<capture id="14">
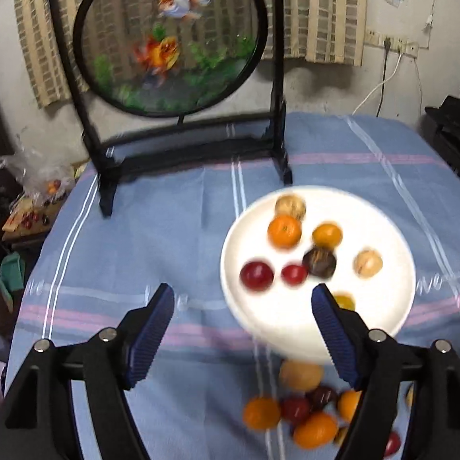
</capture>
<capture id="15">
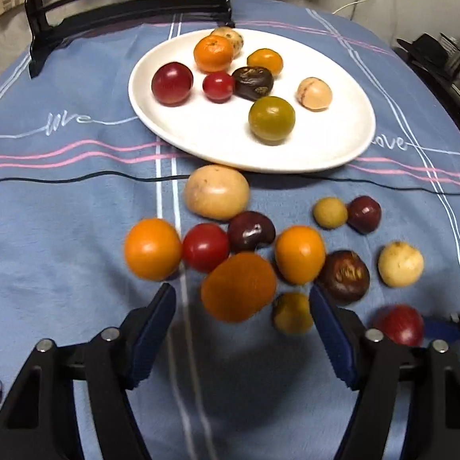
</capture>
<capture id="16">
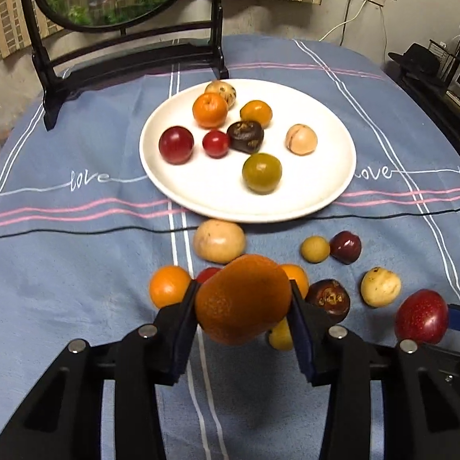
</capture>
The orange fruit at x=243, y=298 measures 4.2 centimetres across.
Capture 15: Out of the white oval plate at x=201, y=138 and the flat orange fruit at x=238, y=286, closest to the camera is the flat orange fruit.
